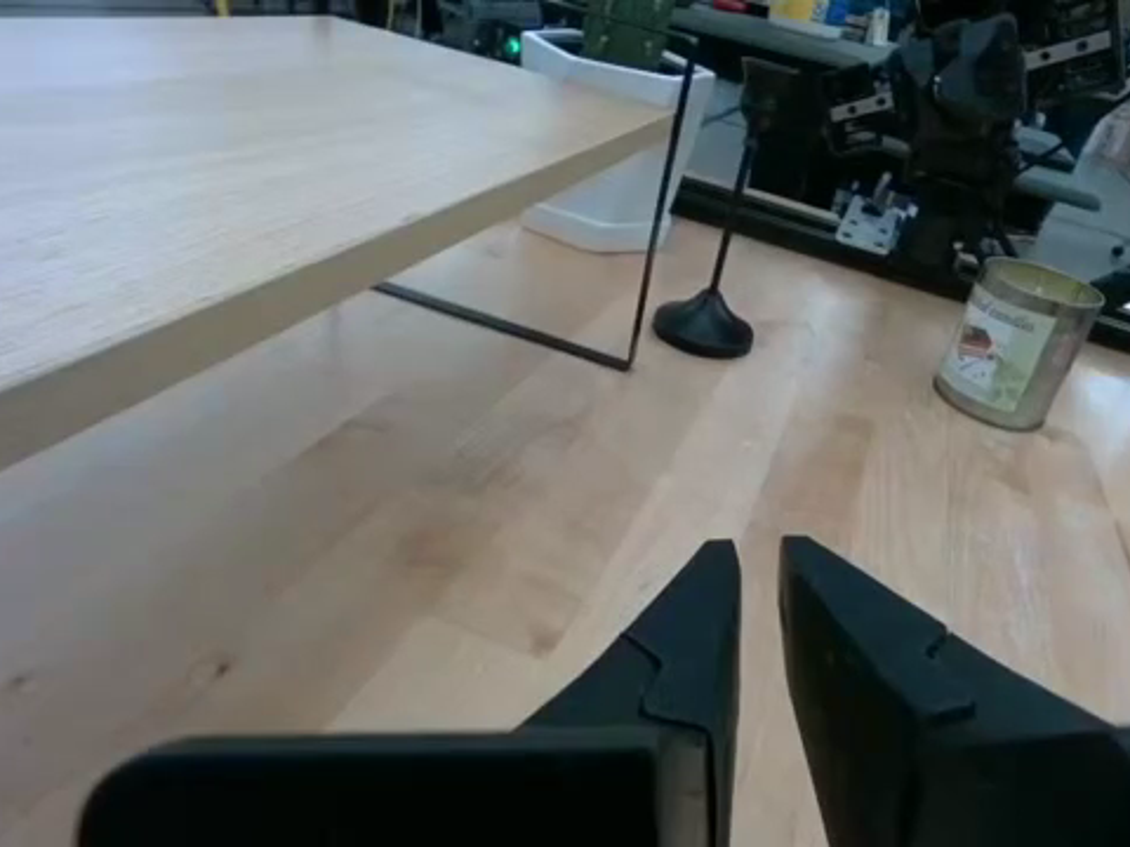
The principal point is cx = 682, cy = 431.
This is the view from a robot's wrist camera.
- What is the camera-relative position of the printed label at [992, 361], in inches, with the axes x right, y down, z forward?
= [7.6, -1.8, 18.7]
